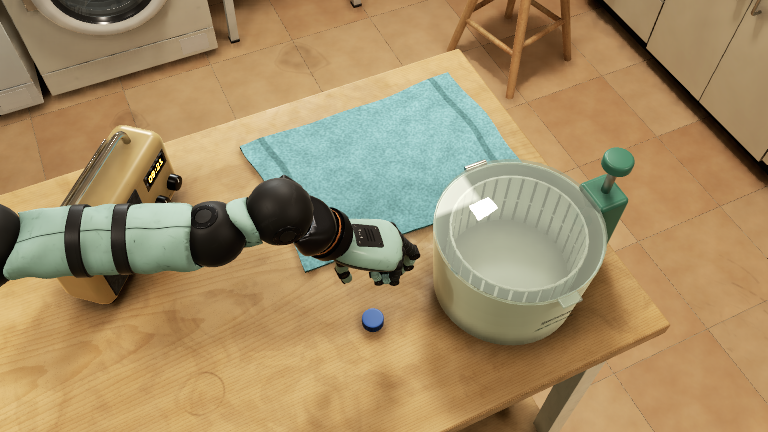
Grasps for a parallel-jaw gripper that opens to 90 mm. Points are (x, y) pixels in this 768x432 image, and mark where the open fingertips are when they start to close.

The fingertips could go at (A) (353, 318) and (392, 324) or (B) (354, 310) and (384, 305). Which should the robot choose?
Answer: A

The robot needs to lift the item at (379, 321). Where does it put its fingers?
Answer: [[355, 321], [390, 321]]

